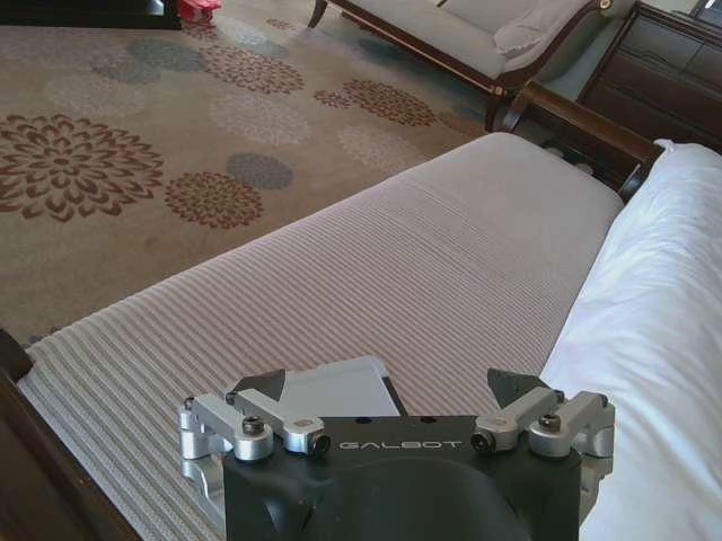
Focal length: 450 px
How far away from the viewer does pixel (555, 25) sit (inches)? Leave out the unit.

95.0

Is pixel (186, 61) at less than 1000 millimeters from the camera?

nope

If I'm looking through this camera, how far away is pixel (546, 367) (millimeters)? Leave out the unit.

645

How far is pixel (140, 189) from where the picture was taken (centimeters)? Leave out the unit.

137.0

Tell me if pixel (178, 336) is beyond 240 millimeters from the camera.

yep

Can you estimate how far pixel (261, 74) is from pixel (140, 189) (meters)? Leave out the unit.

1.251

